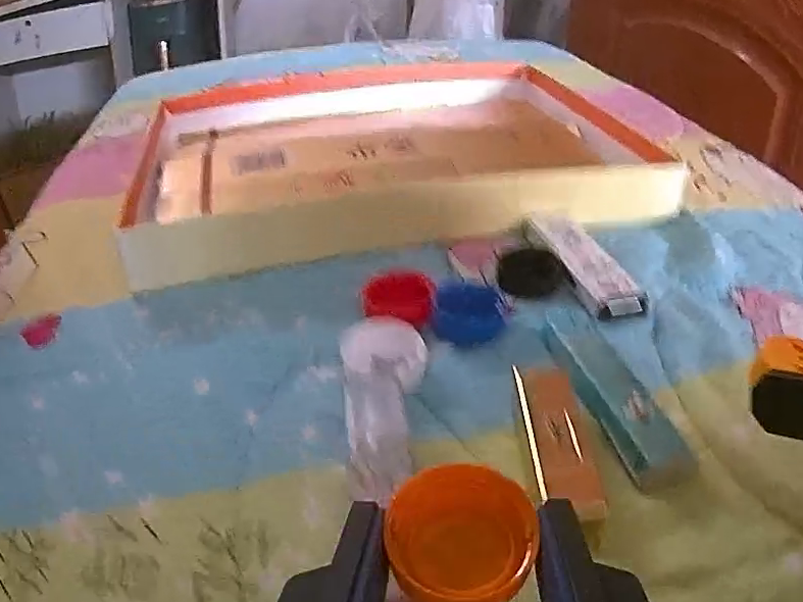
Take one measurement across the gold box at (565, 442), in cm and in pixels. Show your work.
Physical size ≈ 1.9 cm
Opposite edges: (528, 451), (589, 437)
Size in pixels = sqrt((589 - 528)^2 + (451 - 437)^2) = 63 px
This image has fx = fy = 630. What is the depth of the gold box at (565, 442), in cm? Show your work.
Depth = focal length * physical size / size in pixels = 630 * 1.9 / 63 = 19.0 cm
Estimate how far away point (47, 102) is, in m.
1.60
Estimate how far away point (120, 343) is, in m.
0.23
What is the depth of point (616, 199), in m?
0.32
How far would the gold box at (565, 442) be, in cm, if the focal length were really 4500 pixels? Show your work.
Depth = focal length * physical size / size in pixels = 4500 * 1.9 / 63 = 135.7 cm
